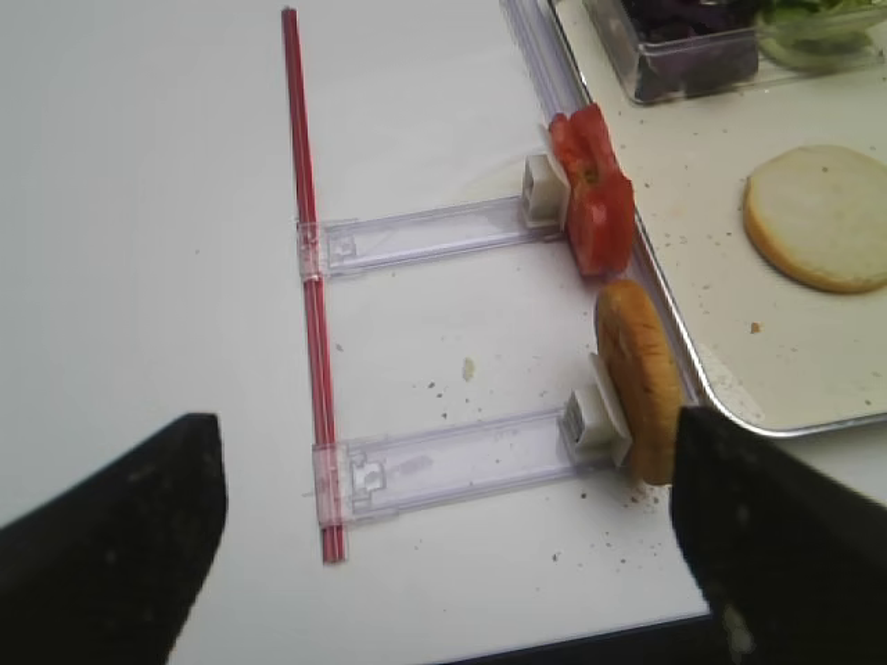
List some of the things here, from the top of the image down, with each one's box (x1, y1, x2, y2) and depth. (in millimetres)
- clear plastic container: [583, 0, 887, 104]; 432 mm
- clear plastic strip: [500, 0, 583, 121]; 493 mm
- metal tray: [549, 0, 887, 438]; 350 mm
- purple cabbage: [624, 0, 762, 103]; 436 mm
- green lettuce: [755, 0, 887, 71]; 435 mm
- red rod: [283, 8, 345, 564]; 386 mm
- red tomato slice: [549, 104, 635, 276]; 337 mm
- round bun half: [744, 145, 887, 292]; 381 mm
- white plastic block: [521, 155, 568, 227]; 375 mm
- clear plastic strip: [320, 197, 561, 278]; 400 mm
- round bun half: [596, 280, 683, 485]; 262 mm
- white plastic block: [561, 353, 631, 466]; 292 mm
- clear plastic strip: [315, 410, 613, 526]; 329 mm

